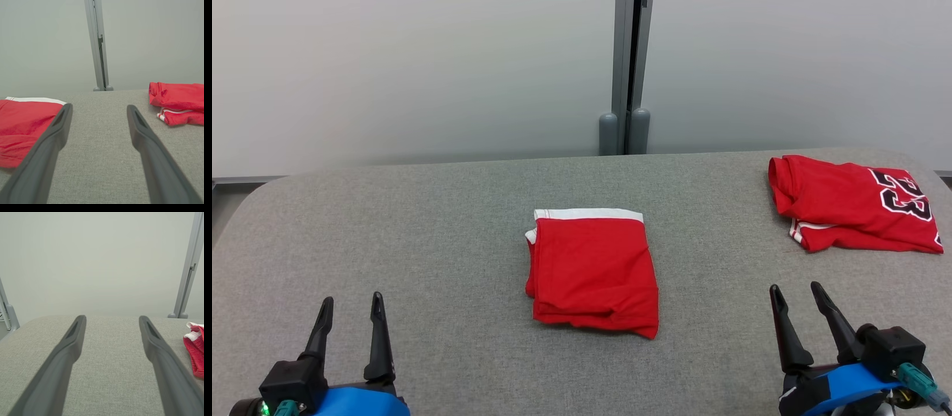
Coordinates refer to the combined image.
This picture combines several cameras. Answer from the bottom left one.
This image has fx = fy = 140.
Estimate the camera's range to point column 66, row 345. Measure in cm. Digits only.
7.7

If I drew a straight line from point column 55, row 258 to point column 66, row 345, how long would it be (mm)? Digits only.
731

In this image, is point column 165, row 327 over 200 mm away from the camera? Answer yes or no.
yes

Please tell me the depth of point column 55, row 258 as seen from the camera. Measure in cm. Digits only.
71.0

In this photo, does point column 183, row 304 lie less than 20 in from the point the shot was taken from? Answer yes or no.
no

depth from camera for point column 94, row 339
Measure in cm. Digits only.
35.9

